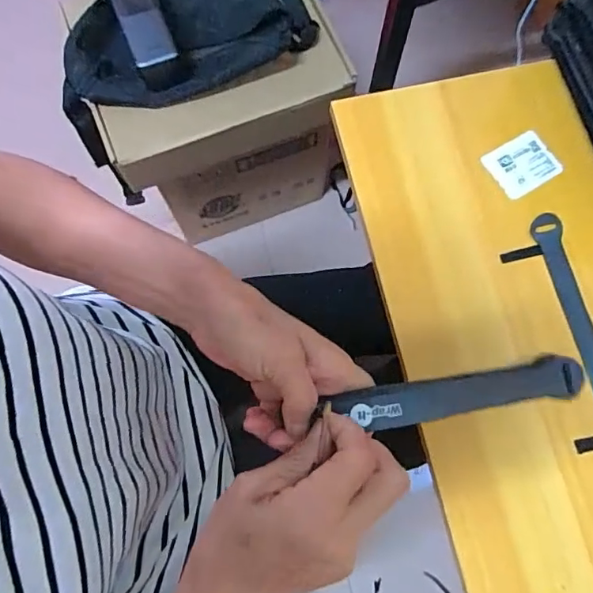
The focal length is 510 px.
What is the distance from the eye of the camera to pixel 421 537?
85.1 centimetres

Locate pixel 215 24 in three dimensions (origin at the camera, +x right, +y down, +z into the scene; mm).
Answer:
(-107, -360, 668)

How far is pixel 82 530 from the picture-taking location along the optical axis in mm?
246

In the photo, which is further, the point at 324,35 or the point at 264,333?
the point at 324,35

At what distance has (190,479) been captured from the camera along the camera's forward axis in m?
0.388

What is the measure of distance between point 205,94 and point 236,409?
1.288ft

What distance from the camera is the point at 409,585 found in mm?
820

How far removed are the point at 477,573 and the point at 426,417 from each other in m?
0.170

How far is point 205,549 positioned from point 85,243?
0.630ft

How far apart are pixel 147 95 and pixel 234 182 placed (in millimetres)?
209

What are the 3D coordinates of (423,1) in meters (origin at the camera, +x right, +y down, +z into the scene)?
(0.291, -0.678, 1.161)

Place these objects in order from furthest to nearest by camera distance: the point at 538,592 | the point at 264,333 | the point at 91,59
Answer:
the point at 91,59 > the point at 538,592 > the point at 264,333

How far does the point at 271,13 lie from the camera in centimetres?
67.6

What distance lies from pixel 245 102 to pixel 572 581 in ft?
1.936

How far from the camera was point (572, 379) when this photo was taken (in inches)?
13.19

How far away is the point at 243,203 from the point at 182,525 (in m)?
0.616

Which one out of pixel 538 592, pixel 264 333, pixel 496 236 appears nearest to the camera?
pixel 264 333

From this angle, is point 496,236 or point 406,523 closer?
point 496,236

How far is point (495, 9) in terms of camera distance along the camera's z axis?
1.129 metres

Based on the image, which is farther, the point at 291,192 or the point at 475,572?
the point at 291,192

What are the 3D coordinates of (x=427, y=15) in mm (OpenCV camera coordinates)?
(308, -661, 1189)

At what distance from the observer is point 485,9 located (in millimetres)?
1135

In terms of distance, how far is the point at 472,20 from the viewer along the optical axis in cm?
116.8
